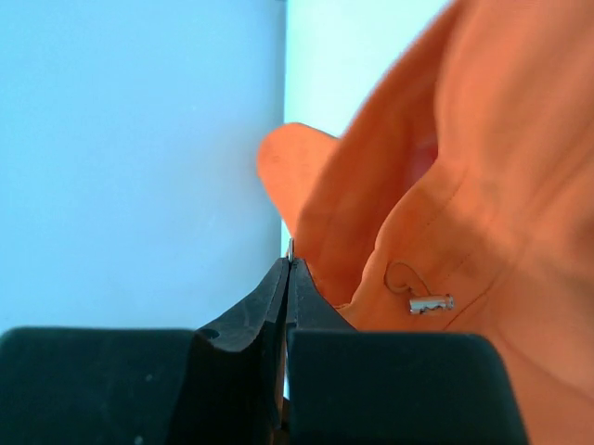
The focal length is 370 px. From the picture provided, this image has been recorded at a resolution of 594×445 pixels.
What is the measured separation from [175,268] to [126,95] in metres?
0.34

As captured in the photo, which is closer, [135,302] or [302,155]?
[302,155]

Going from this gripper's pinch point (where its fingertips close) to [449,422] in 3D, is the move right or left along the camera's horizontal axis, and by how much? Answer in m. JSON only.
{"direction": "right", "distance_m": 0.018}

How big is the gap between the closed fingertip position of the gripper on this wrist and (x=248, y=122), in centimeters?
62.6

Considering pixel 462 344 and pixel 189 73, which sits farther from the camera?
pixel 189 73

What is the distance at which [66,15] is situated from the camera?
23.83 inches

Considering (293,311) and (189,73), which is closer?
(293,311)

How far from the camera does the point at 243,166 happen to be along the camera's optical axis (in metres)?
0.74

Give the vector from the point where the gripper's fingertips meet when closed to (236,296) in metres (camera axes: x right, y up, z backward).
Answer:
(-0.145, -0.148, -0.646)

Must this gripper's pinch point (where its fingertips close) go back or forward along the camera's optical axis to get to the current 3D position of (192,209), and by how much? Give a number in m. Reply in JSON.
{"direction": "forward", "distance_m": 0.581}

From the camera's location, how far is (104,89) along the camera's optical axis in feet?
2.11

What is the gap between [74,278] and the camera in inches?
27.18

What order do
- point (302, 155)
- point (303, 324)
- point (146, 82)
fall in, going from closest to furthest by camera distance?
point (303, 324), point (302, 155), point (146, 82)

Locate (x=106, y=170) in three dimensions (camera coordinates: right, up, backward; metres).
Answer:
(-0.368, 0.092, -0.669)

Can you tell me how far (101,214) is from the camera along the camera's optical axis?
682mm

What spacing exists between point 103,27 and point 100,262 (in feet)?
1.40

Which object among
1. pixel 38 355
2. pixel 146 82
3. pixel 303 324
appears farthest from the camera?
pixel 146 82

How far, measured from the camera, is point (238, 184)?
74.7 centimetres

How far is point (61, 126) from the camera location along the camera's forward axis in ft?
2.08

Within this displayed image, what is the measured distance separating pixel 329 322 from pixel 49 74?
743 millimetres

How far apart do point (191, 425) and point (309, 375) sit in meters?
0.01

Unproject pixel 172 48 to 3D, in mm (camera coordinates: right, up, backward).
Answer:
(-244, 314, -662)

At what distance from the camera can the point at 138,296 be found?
0.73 metres

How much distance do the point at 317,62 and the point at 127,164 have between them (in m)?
0.40

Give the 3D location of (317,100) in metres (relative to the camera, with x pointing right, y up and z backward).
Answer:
(0.019, 0.175, -0.535)

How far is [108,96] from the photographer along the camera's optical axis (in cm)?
64.7

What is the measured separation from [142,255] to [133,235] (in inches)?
1.76
